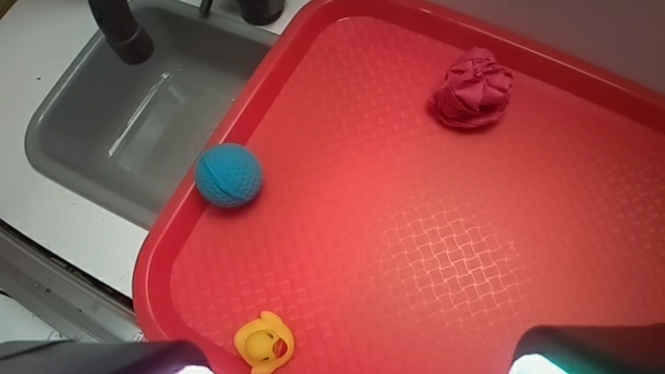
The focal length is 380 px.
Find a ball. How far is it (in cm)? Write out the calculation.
Position in the image: (229, 173)
Edge pixels: (195, 176), (262, 176)
Apparent span = 262 − 195 = 67 px
Physical span ≈ 4.1 cm
Depth = focal length × physical span ÷ apparent span = 380 × 4.1 ÷ 67 = 23.3 cm
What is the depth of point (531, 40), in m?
0.275
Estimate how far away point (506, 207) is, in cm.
24.6
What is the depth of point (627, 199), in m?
0.244
